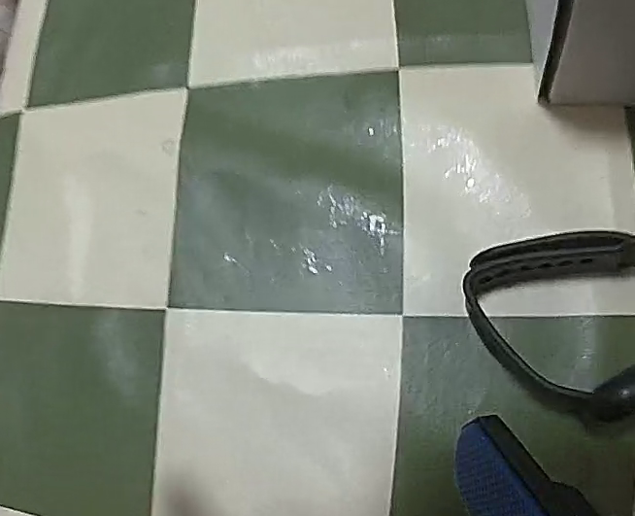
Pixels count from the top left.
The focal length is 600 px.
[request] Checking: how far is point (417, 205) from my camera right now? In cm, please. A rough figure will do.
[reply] 18
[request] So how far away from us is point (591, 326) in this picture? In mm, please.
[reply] 159
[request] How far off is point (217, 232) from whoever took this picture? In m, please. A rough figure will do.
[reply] 0.19
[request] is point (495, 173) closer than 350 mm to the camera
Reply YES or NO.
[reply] YES
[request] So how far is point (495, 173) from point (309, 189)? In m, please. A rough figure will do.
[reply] 0.06
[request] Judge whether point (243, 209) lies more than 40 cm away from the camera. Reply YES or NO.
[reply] NO
